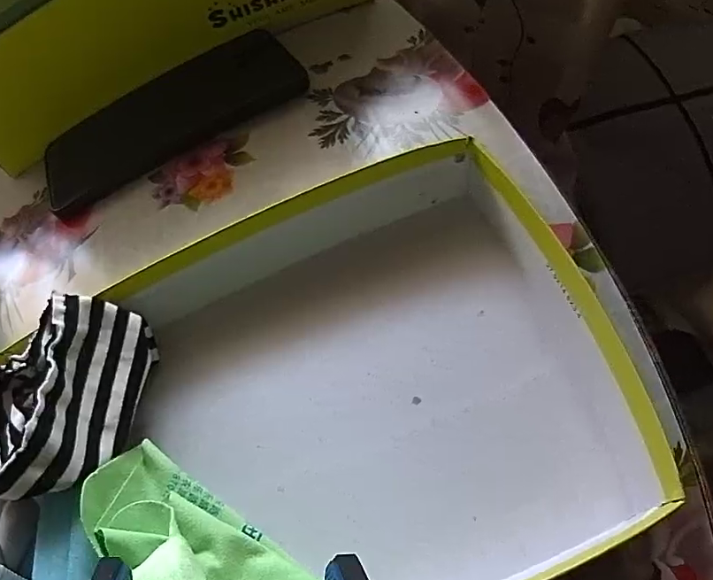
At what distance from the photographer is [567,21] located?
32.7 centimetres

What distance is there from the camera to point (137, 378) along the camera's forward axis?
0.621ft

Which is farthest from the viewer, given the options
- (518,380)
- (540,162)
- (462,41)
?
(462,41)

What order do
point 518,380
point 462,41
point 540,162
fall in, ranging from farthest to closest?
point 462,41 > point 540,162 > point 518,380

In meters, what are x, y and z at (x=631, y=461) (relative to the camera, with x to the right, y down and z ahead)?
(0.096, 0.050, 0.162)

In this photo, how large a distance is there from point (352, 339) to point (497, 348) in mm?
55

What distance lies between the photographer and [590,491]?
168 mm

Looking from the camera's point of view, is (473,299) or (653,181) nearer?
(473,299)

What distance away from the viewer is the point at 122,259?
9.98 inches

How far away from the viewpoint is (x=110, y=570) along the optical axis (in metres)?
0.094

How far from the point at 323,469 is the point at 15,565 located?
11.9 centimetres

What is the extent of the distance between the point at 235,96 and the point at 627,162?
34.2 cm

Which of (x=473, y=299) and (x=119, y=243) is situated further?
(x=119, y=243)

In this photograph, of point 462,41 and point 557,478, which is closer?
point 557,478

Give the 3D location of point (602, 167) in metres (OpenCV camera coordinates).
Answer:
(0.220, -0.118, 0.443)

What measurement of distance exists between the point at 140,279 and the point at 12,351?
66 mm

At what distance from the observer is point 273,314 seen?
217 millimetres

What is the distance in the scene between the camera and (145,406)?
205 mm

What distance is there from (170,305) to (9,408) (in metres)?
0.078

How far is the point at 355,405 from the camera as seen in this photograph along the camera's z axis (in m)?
0.194

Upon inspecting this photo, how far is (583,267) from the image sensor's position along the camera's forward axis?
0.683ft

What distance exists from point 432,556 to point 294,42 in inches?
11.72

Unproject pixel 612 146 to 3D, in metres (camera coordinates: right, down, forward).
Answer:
(0.232, -0.139, 0.442)
